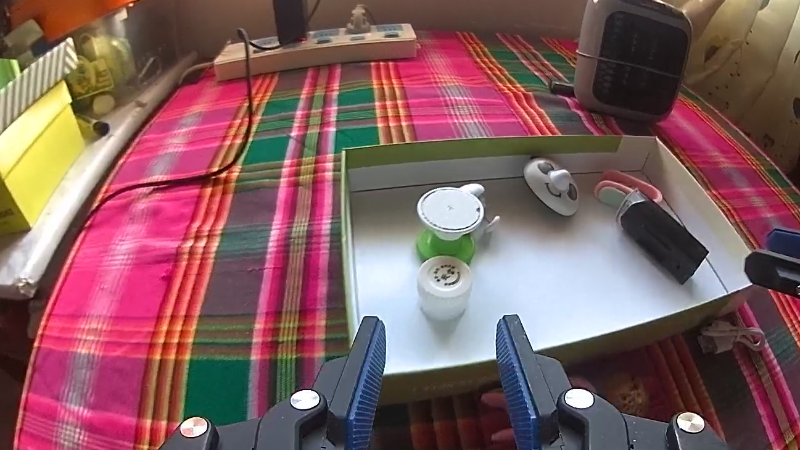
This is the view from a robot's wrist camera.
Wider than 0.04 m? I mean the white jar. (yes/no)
No
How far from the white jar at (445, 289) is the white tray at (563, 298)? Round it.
0.07 m
